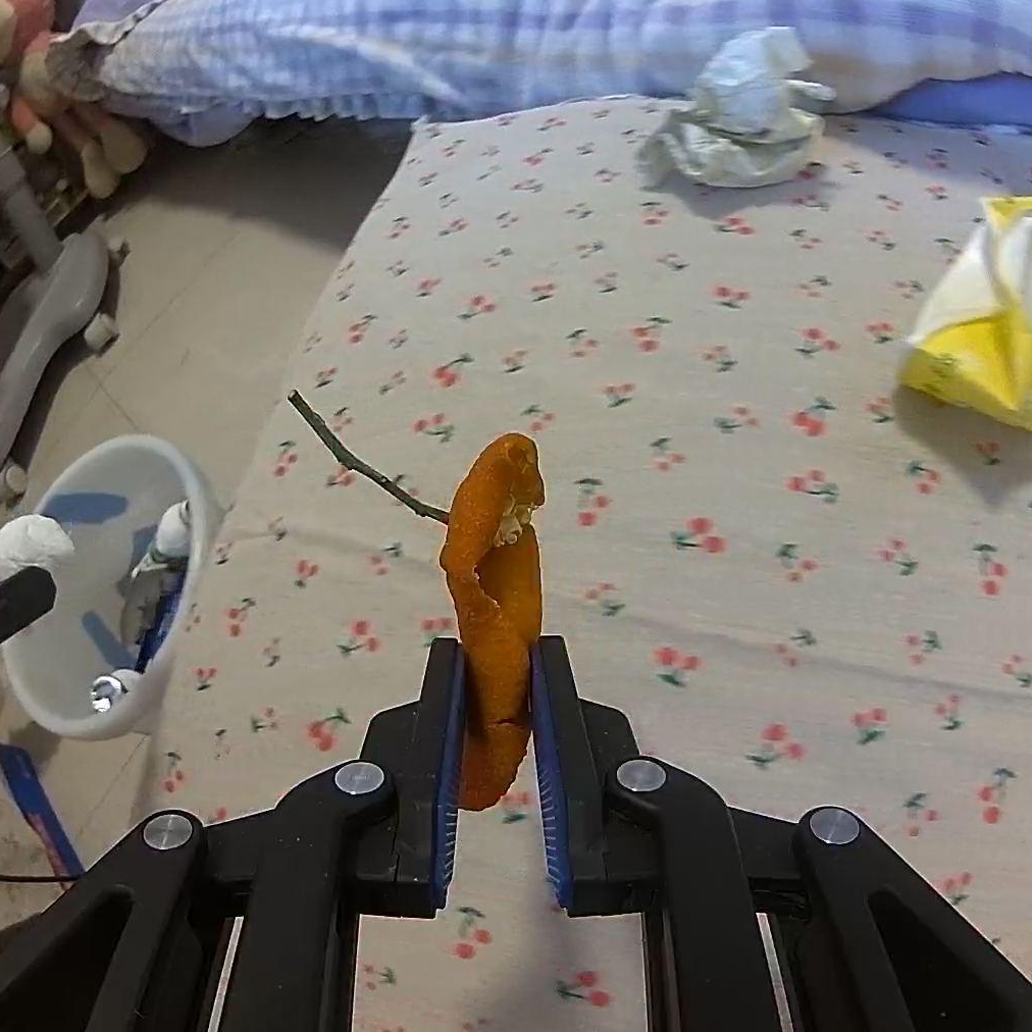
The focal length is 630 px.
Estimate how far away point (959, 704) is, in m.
0.15
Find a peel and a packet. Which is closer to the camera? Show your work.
Peel: pixel (496, 586), depth ~ 11.7 cm
Packet: pixel (995, 331), depth ~ 16.5 cm
Comparison: 11.7 < 16.5
Closer to the camera: peel
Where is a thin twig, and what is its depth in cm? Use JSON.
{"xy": [360, 466], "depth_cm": 26.4}
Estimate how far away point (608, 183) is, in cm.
29.8
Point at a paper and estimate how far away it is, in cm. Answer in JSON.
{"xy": [740, 117], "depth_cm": 23.9}
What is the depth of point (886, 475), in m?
0.20
